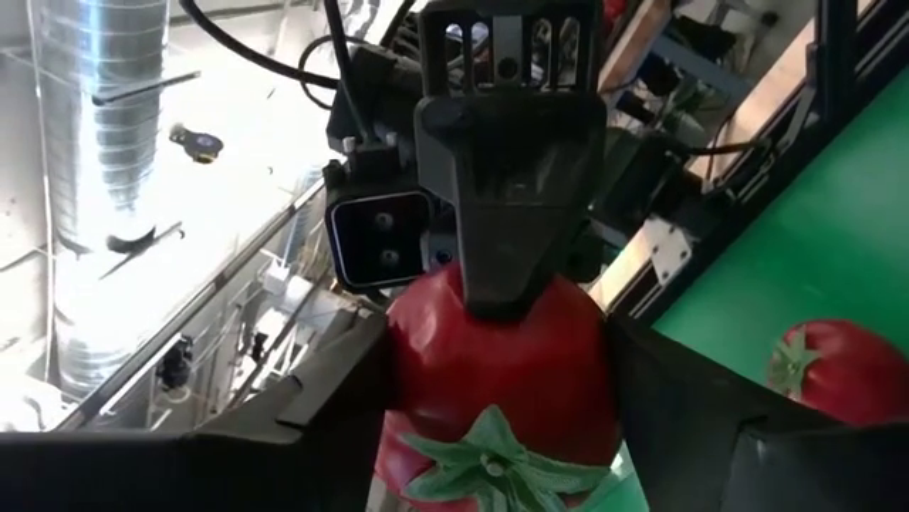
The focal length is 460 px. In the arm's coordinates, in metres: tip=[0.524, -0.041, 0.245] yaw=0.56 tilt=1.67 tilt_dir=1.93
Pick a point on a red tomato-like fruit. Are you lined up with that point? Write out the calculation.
Red tomato-like fruit: pixel (838, 370)
Spot straight below the gripper: (500, 340)
Error right in the image ≈ 0.037 m
Error up in the image ≈ 0.113 m, after correcting for the viewing angle (in raw pixels, the point is below the landing spot)
Image right, in the arm's axes = (cos(yaw), sin(yaw)) = (cos(0.56), sin(0.56)) = (0.847, 0.531)
Image up, in the arm's axes = (-sin(yaw), cos(yaw)) = (-0.531, 0.847)
Move = error right * image right + error up * image up = 0.037 * (0.847, 0.531) + 0.113 * (-0.531, 0.847) = (-0.029, 0.115) m
New position = tip + move = (0.524, -0.041) + (-0.029, 0.115) = (0.495, 0.074) m
Length of the move = sqrt((-0.029)^2 + 0.115^2) = 0.119 m
Lined up (within 0.02 m)? 0.119 >= 0.02, so no
